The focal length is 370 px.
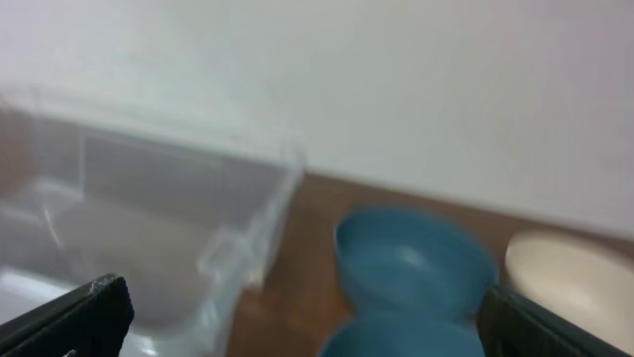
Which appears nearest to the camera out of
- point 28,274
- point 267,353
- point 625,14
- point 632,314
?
point 267,353

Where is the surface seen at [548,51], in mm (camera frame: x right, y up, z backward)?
(322, 178, -520)

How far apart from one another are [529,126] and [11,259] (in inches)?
27.20

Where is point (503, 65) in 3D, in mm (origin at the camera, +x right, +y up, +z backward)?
(268, 163, -534)

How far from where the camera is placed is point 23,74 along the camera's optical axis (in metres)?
0.664

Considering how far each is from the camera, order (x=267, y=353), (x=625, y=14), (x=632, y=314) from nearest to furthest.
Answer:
(x=267, y=353) → (x=632, y=314) → (x=625, y=14)

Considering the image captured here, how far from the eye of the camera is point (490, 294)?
0.299 feet

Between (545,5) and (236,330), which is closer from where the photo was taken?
(236,330)

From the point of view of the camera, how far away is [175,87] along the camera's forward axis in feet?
2.048

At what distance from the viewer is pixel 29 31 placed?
0.624 meters

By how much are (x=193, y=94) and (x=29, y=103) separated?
24.9cm

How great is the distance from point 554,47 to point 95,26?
71.9 cm

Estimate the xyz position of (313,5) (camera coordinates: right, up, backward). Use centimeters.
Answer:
(-0.5, 25.6, -53.4)

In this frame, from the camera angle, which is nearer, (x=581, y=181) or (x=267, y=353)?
(x=267, y=353)

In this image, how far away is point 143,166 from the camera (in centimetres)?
43.6

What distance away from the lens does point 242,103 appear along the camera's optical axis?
61.8 cm

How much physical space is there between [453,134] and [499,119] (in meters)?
0.069

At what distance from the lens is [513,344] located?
0.270 ft

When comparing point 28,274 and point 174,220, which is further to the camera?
point 174,220

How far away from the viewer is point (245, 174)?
41.6cm

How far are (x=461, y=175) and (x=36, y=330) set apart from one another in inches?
24.56

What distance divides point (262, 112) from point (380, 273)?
1.099 ft

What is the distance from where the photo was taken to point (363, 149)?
0.622 m
